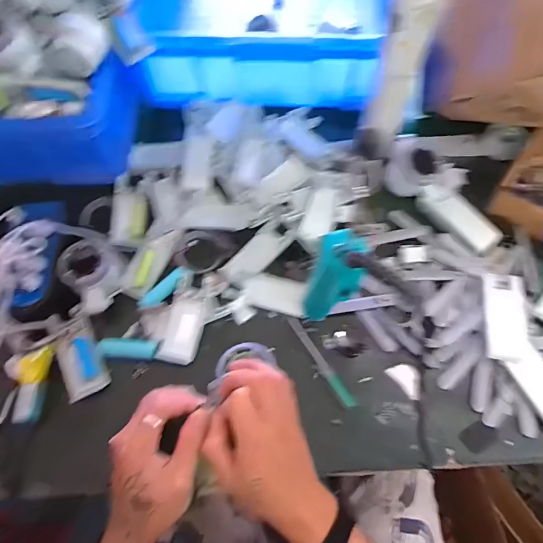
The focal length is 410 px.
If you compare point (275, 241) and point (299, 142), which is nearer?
point (275, 241)

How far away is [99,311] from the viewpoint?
0.483 metres

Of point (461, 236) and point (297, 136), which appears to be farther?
point (297, 136)

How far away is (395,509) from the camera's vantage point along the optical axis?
56.8 cm

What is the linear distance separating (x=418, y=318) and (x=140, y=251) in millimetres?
347

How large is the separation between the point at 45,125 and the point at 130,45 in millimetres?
153

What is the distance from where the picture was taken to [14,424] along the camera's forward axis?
16.76 inches

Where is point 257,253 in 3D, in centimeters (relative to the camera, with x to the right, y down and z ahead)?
(-1.8, -2.3, 52.6)

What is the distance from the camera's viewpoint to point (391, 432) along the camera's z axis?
436 millimetres

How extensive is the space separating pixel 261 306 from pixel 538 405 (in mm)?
320

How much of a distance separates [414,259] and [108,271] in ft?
1.224

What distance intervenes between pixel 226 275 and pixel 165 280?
74 mm

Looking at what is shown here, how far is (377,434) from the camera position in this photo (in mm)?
435

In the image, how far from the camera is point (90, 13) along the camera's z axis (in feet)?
1.622

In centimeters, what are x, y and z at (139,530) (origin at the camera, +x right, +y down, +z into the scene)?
(-11.4, 22.4, 35.4)

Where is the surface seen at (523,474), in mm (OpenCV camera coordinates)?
(621, 500, 1008)

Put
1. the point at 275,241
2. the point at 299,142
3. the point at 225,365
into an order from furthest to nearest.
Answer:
the point at 299,142 → the point at 275,241 → the point at 225,365

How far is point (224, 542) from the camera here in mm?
552

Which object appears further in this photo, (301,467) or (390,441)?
(390,441)

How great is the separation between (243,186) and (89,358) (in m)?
0.288

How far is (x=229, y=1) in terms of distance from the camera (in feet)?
2.390

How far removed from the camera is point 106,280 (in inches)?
18.92

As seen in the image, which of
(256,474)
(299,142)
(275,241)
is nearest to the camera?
(256,474)
